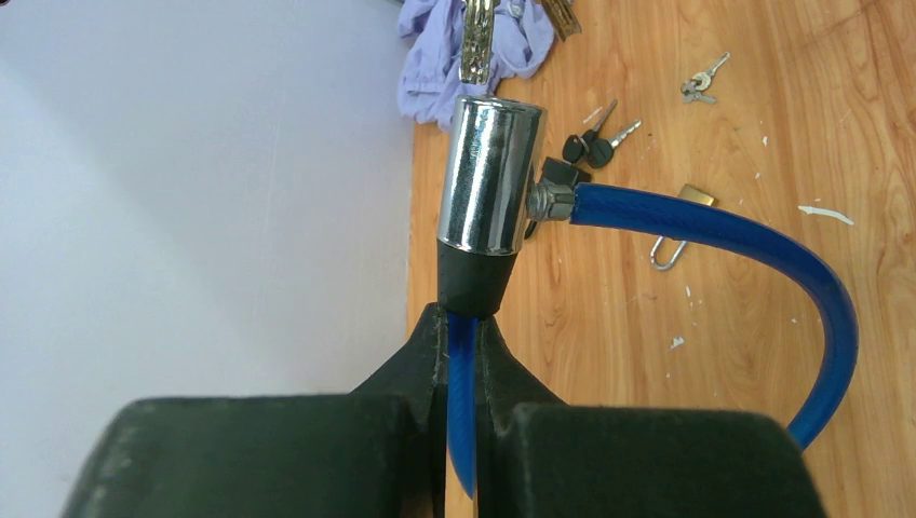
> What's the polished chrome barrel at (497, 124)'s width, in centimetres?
2.2
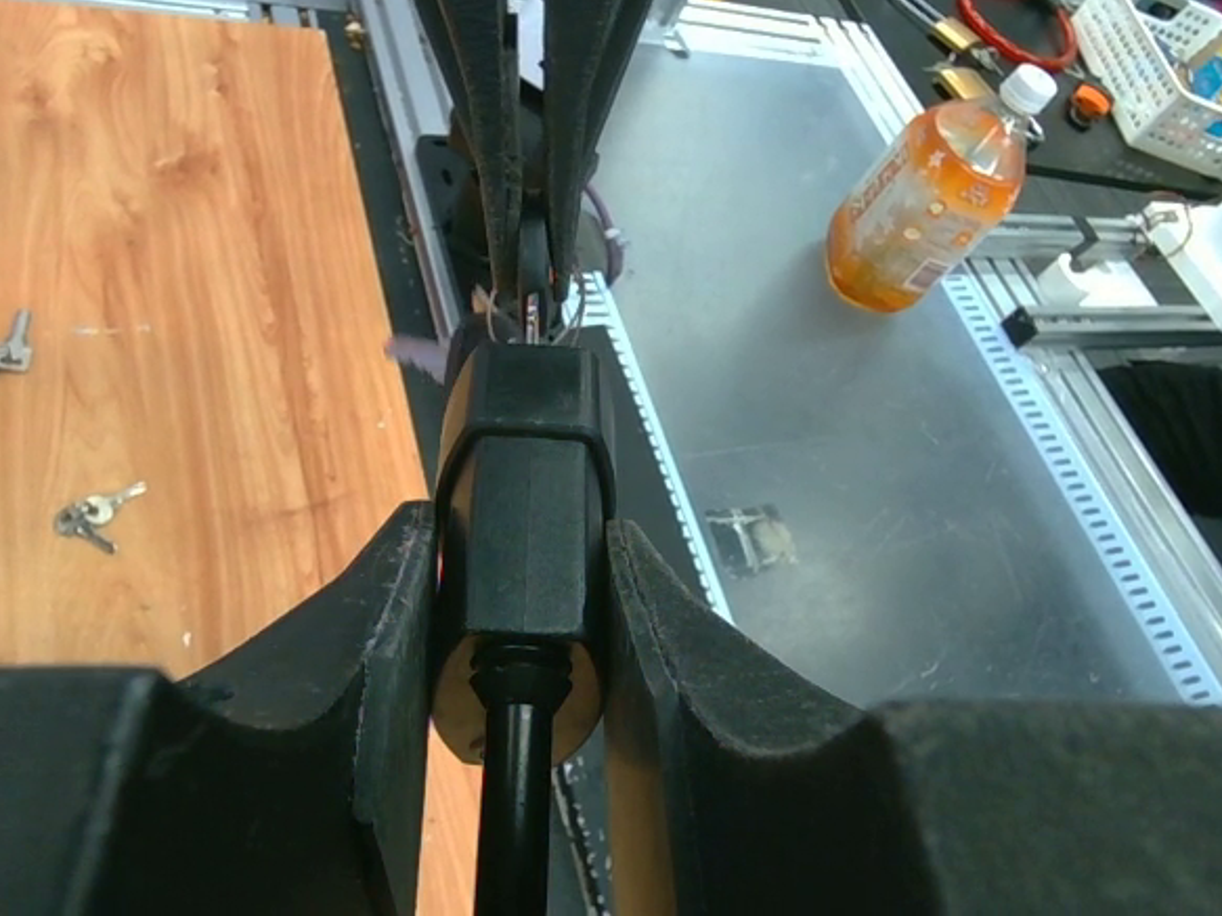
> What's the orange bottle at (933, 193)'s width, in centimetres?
9.4
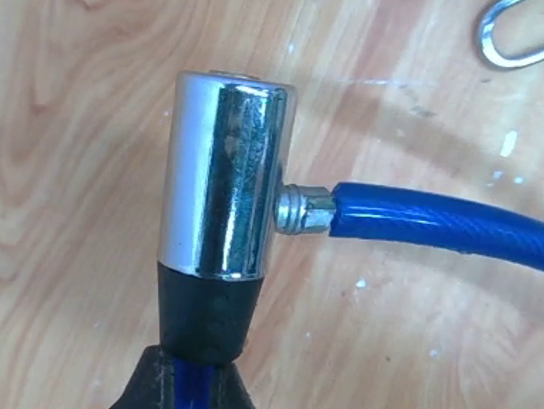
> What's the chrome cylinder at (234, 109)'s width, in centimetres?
2.3
